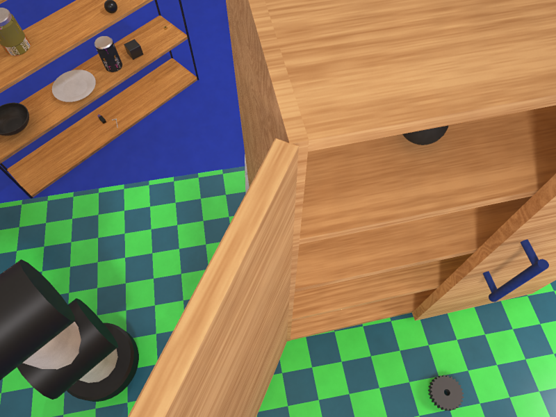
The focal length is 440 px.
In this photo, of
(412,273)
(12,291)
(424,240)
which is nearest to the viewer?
(12,291)

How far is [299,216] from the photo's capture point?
32.2cm

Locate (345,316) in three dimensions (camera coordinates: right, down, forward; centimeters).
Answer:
(11.3, 18.2, 73.6)

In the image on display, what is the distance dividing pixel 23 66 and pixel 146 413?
4.972ft

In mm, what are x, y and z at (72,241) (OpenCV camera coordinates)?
(-384, 62, 818)

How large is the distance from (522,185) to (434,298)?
0.991 ft

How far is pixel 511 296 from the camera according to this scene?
73.8 centimetres

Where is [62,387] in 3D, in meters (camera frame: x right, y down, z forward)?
(-0.278, 0.230, 0.564)

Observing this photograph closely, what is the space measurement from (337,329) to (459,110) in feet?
1.794

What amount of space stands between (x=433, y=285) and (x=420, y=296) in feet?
0.457

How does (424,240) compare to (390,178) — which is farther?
(424,240)

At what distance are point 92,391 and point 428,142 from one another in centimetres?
60.1

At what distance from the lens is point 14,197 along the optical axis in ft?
5.609

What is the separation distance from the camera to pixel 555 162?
395 millimetres

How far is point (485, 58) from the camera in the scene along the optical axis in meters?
0.270

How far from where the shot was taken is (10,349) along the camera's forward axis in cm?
43.5

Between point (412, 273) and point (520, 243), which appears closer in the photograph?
point (520, 243)

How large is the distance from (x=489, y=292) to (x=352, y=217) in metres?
0.408

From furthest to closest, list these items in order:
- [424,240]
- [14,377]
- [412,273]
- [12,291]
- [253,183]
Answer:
[14,377]
[412,273]
[424,240]
[12,291]
[253,183]

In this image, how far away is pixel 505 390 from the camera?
0.694m

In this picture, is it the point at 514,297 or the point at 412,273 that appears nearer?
the point at 412,273

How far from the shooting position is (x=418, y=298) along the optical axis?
2.461 ft

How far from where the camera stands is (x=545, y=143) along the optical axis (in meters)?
0.405
